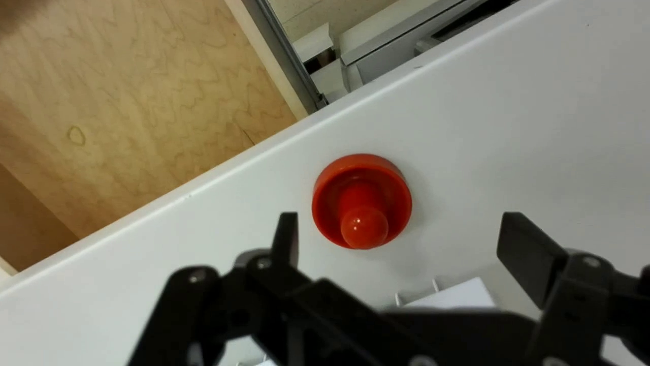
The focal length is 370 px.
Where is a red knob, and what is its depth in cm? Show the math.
Position in the image: (362, 204)
Edge pixels: (312, 201), (411, 201)
Span in pixels = 411 - 312 = 99 px
Physical span ≈ 7.3 cm
Depth = focal length × physical span / span in pixels = 370 × 7.3 / 99 = 27.3 cm
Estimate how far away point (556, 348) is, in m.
0.073
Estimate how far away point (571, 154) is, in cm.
27.8
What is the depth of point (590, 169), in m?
0.285
